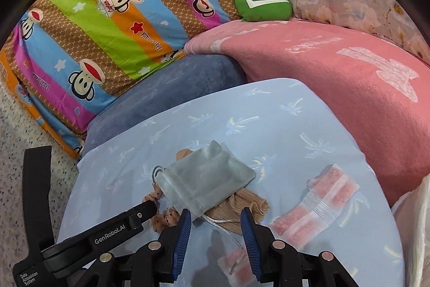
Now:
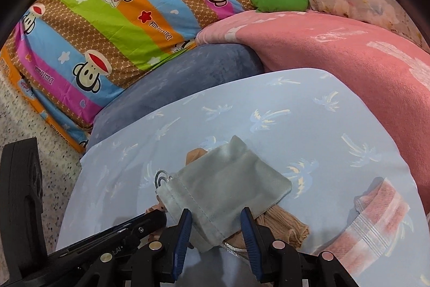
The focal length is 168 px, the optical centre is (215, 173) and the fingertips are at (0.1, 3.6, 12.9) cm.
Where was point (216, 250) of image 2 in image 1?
[199, 221]
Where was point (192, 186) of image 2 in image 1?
[181, 174]
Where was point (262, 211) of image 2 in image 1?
[233, 191]
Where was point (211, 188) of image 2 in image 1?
[195, 176]
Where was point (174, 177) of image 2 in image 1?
[168, 168]
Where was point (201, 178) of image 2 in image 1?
[188, 168]
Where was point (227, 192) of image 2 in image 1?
[207, 179]
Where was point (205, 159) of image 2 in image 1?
[191, 157]
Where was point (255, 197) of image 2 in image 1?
[228, 182]
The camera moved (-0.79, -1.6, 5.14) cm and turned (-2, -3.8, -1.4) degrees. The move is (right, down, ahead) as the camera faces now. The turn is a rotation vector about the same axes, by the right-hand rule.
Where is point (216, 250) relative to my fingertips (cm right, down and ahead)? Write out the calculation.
Match in image 1: (199, 221)
Lens distortion: too large to triangulate
Depth by eye ≈ 13.0 cm
Right of the camera ≈ 0.1 cm
Down from the camera ≈ 6.4 cm
From the fingertips = (right, down, depth) − fingertips = (0.1, 6.4, 13.0) − (0.1, 3.6, 12.9) = (0.0, 2.8, 0.1) cm
Between the fingers? no
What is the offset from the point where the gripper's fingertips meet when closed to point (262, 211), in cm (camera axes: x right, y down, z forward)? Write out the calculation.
Match in image 1: (233, 191)
Lens distortion: small
Without the rotation = (233, 191) rotated by (2, 3.8, 1.4) degrees = (244, 186)
Shift in y = 186 − 211 = -25 px
Pixels from centre = 186 − 173 = 13 px
Depth = (focal length × move down − pixels from centre × move ahead) / shift = (168 × (-1.6) − 13 × 5.14) / (-25) = (-268.8 − 66.82) / (-25) = -335.62 / (-25) = 13.4 cm
Right of the camera ≈ 3.9 cm
Down from the camera ≈ 3.1 cm
From the fingertips = (right, down, depth) − fingertips = (3.9, 3.1, 13.4) − (0.1, 3.6, 12.9) = (3.8, -0.5, 0.5) cm
Between the fingers? maybe
